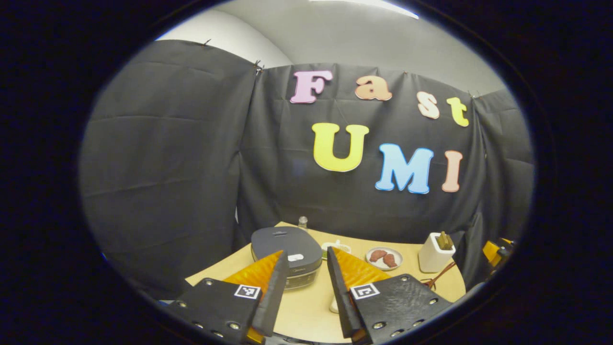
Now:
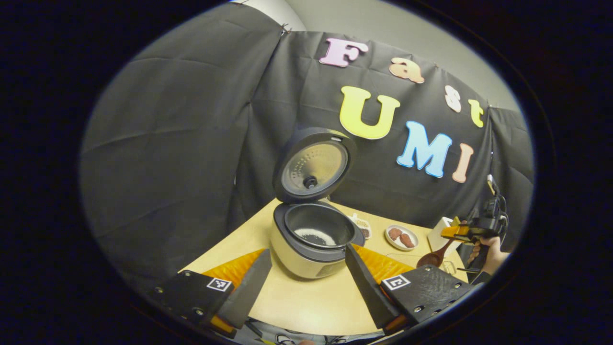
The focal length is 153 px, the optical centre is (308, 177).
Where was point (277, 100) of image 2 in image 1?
[260, 146]
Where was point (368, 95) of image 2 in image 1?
[337, 127]
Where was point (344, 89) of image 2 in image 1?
[314, 127]
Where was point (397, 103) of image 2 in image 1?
[366, 130]
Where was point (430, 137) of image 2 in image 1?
[407, 155]
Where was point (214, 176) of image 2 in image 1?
[217, 215]
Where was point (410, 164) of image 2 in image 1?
[390, 187]
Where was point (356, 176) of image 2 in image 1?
[337, 206]
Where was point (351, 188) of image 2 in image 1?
[335, 217]
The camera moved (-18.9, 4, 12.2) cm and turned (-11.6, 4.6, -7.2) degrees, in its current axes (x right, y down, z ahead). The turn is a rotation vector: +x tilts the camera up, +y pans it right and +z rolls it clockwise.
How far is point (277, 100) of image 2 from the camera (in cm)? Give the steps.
Same point in image 1: (260, 146)
Lens distortion: too large to triangulate
Depth ~ 82.9 cm
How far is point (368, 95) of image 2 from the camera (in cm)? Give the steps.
Same point in image 1: (337, 127)
Lens distortion: too large to triangulate
Depth ~ 75.3 cm
